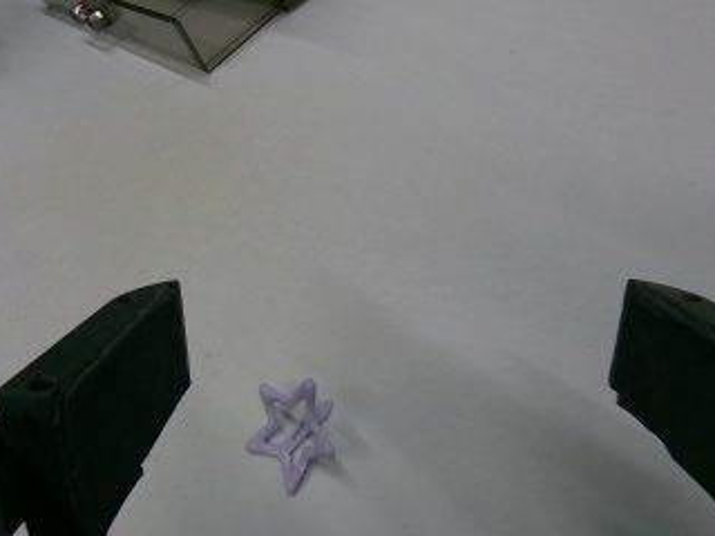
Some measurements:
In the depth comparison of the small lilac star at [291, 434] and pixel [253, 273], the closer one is the small lilac star at [291, 434].
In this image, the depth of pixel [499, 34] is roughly 220 millimetres.
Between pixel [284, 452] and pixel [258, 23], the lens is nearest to pixel [284, 452].
